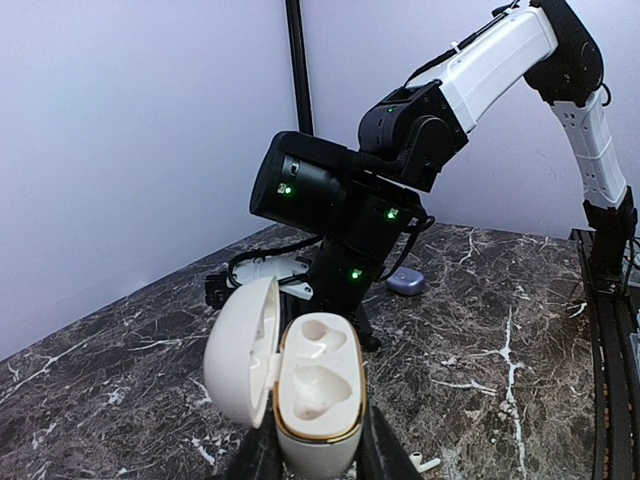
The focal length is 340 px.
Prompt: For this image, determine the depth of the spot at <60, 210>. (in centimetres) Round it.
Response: 48 centimetres

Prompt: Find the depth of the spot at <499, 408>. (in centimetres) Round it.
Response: 26 centimetres

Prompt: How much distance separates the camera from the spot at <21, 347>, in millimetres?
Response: 421 millimetres

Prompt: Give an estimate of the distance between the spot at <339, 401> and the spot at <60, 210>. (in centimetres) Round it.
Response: 60 centimetres

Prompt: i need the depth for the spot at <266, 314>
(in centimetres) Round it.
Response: 9 centimetres

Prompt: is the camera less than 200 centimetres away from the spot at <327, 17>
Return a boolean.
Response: True

